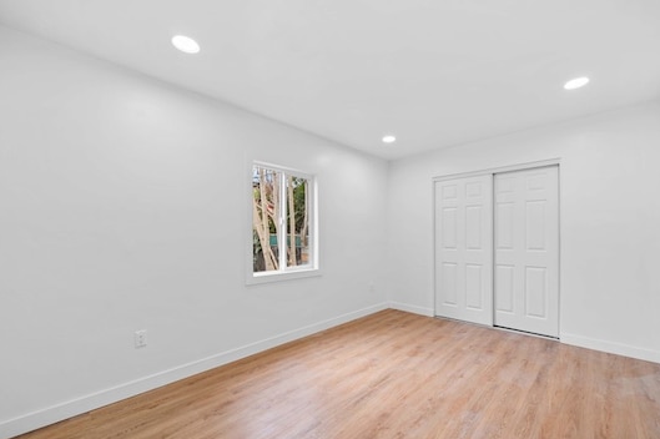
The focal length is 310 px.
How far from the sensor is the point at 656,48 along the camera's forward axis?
6.54ft

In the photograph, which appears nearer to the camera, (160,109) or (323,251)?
(160,109)

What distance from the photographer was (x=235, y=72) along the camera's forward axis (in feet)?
8.06

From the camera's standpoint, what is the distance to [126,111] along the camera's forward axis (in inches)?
95.1

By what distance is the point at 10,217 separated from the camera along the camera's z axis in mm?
1938

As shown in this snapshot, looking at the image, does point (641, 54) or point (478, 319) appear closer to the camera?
point (641, 54)

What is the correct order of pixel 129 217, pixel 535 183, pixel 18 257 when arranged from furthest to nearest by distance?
pixel 535 183
pixel 129 217
pixel 18 257

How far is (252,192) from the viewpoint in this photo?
3.14 meters

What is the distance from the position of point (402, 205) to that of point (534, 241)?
6.00 feet

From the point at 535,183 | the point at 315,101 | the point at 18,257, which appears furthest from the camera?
the point at 535,183

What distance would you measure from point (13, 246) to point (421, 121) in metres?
3.38

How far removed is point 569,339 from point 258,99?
12.8ft

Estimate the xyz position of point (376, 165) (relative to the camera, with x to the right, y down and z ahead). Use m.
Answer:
(0.71, -0.80, 4.70)

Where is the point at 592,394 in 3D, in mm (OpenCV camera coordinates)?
(1905, 1274, 2097)

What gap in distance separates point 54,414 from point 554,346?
13.7 ft

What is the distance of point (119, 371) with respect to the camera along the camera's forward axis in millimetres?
2264

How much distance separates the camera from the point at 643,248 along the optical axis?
8.94 ft

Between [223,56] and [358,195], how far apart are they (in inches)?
100

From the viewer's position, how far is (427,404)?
6.70ft

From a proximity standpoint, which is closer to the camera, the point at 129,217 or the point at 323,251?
the point at 129,217

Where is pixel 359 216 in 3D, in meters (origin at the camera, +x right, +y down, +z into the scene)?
(0.44, -0.03, 4.39)

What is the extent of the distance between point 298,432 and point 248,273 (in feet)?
5.15

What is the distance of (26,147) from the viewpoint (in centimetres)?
201
